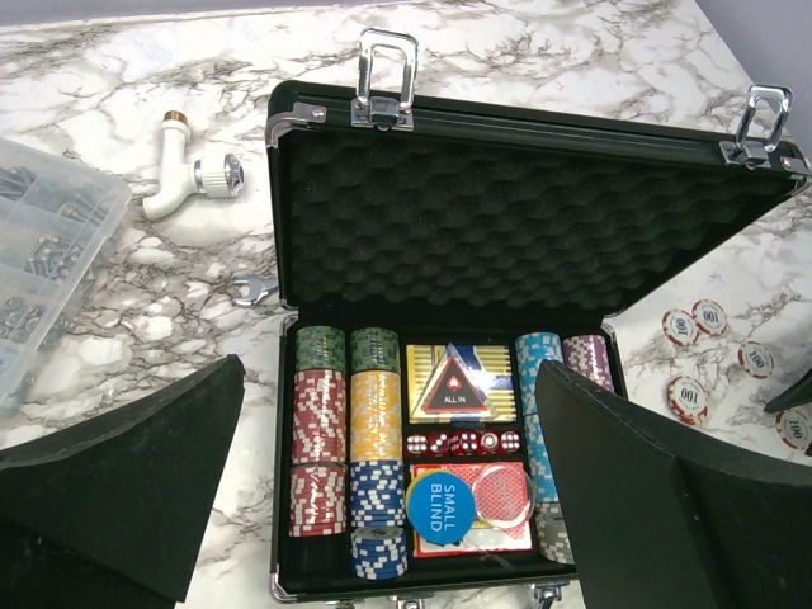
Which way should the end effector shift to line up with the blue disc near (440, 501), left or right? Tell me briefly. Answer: The blue disc near (440, 501)? right.
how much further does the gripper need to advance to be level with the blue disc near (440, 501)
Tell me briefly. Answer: The blue disc near (440, 501): 4.5 cm.
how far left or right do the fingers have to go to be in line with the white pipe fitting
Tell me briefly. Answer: From here, 16.4 cm left.
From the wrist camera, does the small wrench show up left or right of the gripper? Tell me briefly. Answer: Left, no doubt.
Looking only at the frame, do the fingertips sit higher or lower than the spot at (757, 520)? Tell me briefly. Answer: The fingertips are higher in the frame.
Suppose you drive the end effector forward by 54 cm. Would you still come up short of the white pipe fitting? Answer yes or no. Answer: no
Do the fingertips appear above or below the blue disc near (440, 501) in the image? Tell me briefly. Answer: The fingertips appear above the blue disc near (440, 501) in the image.
